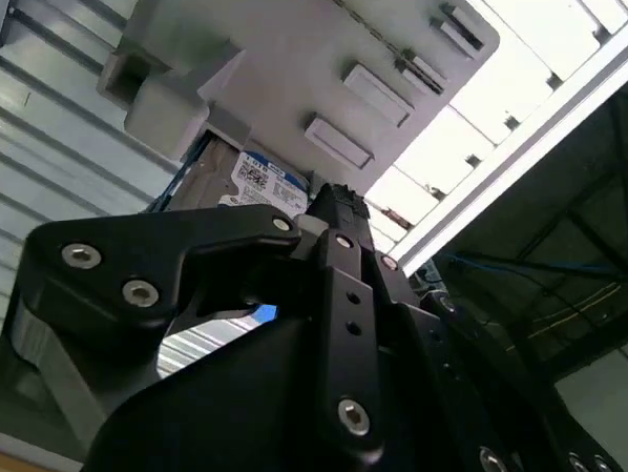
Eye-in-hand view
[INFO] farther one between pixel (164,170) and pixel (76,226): pixel (164,170)
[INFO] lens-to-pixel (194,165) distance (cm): 25.2
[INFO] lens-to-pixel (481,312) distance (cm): 151.7
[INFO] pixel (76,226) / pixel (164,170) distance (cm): 29.7
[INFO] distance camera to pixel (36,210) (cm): 37.9
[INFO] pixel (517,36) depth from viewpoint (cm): 29.5
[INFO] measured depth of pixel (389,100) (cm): 30.5
